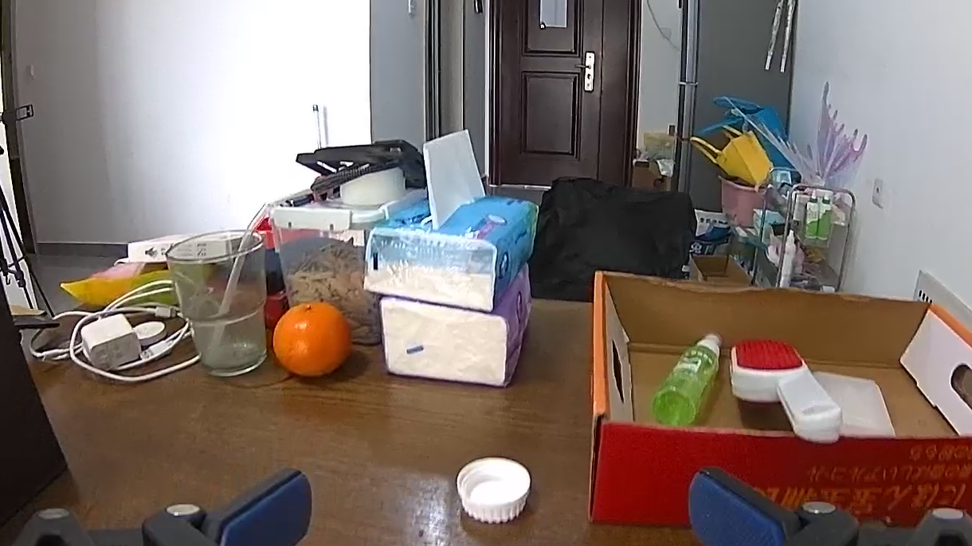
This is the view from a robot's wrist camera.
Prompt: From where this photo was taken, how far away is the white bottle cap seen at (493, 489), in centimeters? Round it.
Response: 33 centimeters.

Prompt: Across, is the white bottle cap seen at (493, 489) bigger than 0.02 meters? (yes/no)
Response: Yes

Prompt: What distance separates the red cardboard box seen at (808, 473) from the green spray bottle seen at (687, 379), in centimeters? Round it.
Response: Around 13 centimeters.

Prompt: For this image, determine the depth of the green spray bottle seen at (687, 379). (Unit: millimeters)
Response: It's roughly 408 millimeters from the lens.

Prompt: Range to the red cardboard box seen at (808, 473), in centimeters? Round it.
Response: About 28 centimeters from the camera.

